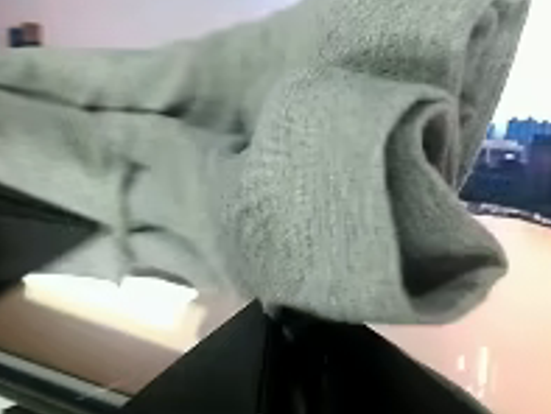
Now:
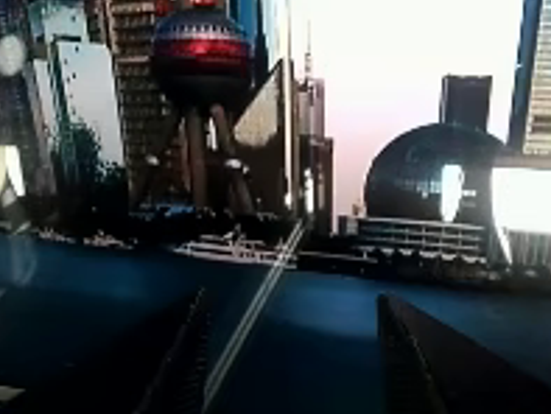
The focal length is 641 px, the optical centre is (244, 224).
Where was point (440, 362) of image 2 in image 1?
on the gripper
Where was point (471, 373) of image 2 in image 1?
on the gripper
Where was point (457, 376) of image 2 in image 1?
on the gripper
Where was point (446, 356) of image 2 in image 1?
on the gripper
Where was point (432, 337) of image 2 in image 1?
on the gripper
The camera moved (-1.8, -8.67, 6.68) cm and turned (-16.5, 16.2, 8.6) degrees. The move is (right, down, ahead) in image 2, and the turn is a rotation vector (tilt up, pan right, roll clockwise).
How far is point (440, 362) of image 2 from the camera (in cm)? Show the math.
Same point in image 1: it moves with the camera, so can't triangulate
Depth by eye ≈ 13.2 cm
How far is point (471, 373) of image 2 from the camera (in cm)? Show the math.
Same point in image 1: it moves with the camera, so can't triangulate
Depth by eye ≈ 12.3 cm
